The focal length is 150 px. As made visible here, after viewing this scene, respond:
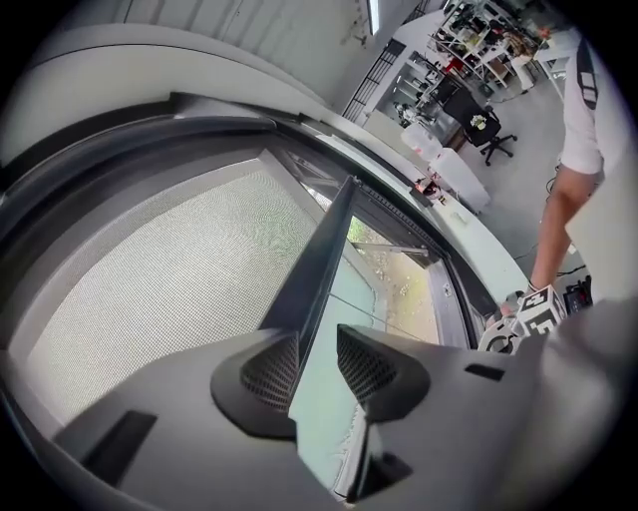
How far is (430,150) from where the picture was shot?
120.9 cm

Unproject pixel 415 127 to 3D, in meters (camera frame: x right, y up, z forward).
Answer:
(1.032, 1.337, 1.137)

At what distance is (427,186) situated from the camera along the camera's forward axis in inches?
69.77

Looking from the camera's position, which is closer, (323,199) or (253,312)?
(253,312)

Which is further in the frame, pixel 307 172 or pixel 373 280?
pixel 373 280

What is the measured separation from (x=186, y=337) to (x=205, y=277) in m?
0.11

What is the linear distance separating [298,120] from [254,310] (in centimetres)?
231.0

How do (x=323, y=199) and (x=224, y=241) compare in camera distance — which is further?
(x=323, y=199)

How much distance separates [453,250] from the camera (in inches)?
18.41

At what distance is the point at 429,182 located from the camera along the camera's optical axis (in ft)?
5.74

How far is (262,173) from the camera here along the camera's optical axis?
0.45m

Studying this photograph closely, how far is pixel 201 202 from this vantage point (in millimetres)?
274

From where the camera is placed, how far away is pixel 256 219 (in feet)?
1.20

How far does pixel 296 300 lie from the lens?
11.9 cm

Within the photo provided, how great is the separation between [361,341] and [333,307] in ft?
1.22

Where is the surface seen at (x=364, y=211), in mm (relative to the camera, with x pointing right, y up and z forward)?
(166, 151, 507)

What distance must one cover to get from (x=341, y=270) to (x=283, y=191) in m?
0.35

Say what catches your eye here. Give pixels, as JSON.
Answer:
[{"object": "roller blind", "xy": [170, 270]}, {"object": "dark bottom rail", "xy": [321, 251]}]
